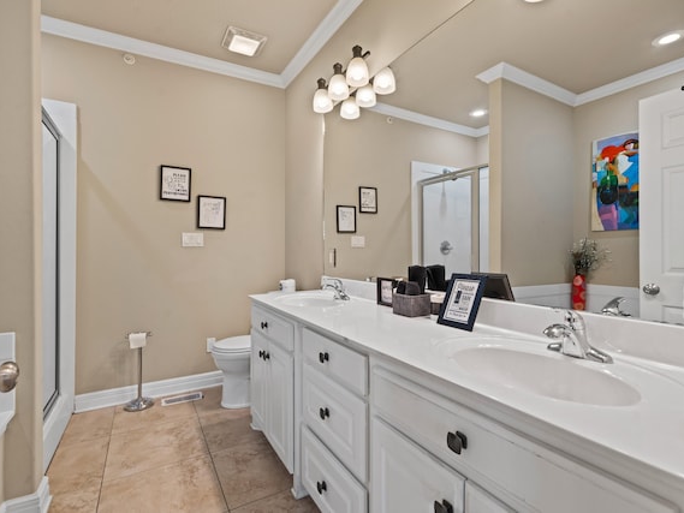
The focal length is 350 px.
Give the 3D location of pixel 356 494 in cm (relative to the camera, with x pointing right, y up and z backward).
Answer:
(5, -77, -114)

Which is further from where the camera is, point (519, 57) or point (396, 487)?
point (519, 57)

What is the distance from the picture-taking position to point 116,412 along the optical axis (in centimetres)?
242

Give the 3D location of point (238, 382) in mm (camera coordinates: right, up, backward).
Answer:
(-732, -895, -2499)

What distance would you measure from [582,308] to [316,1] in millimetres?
2284

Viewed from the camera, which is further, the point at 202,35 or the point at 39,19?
the point at 202,35

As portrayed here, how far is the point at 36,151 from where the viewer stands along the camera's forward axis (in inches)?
57.2

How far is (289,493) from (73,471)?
113 cm

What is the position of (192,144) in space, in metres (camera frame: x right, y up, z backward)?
(-1.17, 0.88, -2.78)

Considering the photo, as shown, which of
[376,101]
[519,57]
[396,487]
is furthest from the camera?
[376,101]

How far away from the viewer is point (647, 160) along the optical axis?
0.97 m

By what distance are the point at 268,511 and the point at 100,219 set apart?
7.12ft

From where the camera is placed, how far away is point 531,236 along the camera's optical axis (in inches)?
49.6

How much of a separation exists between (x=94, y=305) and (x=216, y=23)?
2.13 meters

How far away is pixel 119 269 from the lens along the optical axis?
2.55m

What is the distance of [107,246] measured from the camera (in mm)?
2509

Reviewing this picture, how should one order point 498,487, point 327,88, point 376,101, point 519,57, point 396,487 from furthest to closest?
point 327,88 > point 376,101 > point 519,57 > point 396,487 > point 498,487

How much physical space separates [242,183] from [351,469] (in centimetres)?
241

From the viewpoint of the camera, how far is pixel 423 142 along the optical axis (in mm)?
1730

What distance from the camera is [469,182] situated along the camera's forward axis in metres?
1.48

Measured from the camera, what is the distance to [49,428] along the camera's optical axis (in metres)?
1.90

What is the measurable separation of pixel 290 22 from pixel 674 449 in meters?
2.79

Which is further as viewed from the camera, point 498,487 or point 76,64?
point 76,64
